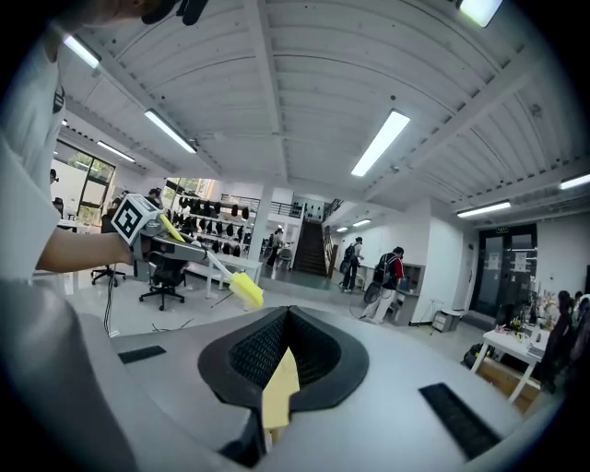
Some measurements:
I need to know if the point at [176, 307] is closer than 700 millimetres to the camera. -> No
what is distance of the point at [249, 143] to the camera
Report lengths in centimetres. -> I'd say 224.0 centimetres.
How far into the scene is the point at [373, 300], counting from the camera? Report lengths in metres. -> I'd say 2.419 metres.
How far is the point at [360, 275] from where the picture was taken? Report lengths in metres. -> Its depth is about 4.263 metres.
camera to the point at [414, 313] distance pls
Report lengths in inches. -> 86.0 inches.
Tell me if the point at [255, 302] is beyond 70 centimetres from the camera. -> No
